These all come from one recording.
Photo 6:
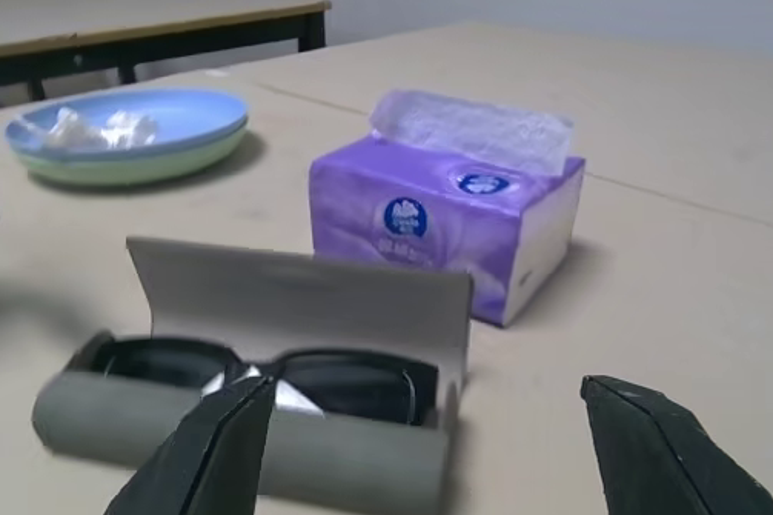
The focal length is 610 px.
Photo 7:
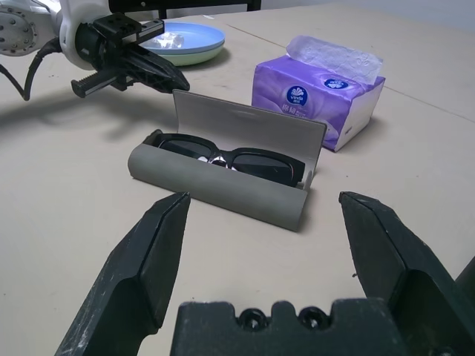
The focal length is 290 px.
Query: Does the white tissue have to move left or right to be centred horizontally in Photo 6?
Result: left
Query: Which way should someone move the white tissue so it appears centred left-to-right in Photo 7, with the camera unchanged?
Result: left
